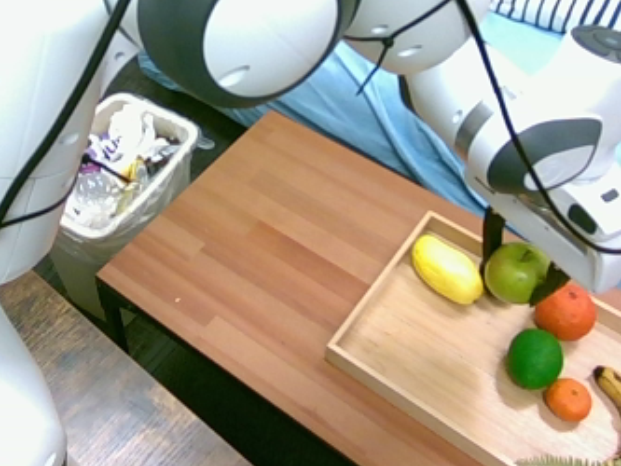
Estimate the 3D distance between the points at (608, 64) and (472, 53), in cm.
11.3
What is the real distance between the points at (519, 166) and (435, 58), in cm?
19.0
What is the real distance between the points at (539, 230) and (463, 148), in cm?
19.1
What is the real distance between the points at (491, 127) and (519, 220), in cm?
21.9
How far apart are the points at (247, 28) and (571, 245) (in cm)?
56.0
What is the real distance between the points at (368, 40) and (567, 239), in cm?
41.0
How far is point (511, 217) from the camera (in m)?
0.81
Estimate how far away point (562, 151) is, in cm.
62.0
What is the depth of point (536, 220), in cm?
77.7
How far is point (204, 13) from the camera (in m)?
0.33
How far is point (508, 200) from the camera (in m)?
0.81
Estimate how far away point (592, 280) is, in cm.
73.3
